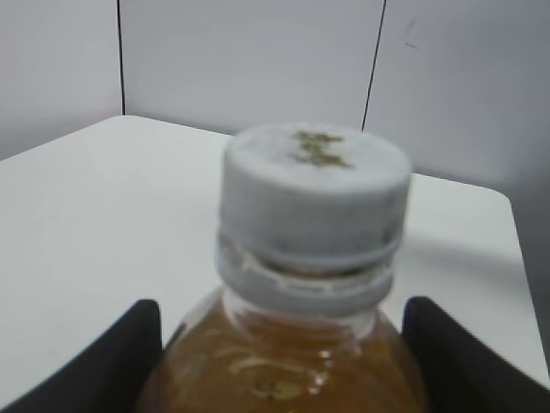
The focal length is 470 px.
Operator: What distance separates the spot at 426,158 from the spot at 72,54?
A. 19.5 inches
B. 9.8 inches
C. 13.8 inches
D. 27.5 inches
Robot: A
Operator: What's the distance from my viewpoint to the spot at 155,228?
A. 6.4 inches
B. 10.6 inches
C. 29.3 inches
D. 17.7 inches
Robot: D
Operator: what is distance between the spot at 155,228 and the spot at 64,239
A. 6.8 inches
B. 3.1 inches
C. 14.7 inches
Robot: B
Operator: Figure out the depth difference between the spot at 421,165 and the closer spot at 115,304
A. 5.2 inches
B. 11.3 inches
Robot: B
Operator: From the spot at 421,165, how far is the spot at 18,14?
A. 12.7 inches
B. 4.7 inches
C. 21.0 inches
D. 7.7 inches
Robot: C
